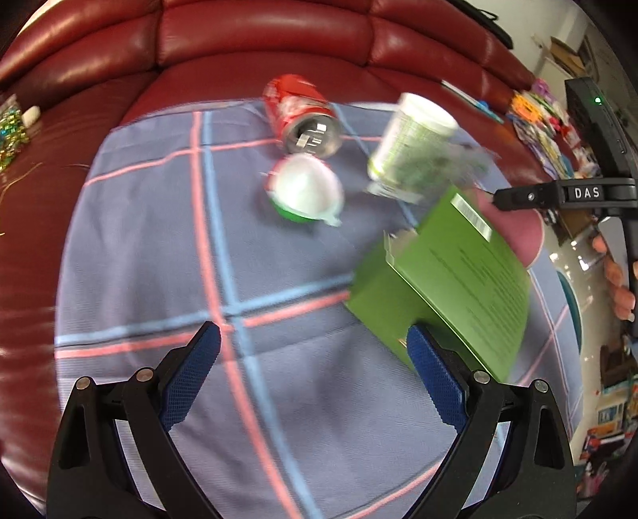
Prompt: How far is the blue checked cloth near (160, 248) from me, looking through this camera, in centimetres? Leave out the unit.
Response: 15.3

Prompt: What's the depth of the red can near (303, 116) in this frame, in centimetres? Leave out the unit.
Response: 17.7

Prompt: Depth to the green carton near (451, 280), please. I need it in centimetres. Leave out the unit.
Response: 10.9

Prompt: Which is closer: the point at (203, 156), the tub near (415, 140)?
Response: tub near (415, 140)

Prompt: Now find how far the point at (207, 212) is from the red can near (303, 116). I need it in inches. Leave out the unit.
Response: 4.3

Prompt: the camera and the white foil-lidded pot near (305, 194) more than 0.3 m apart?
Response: No

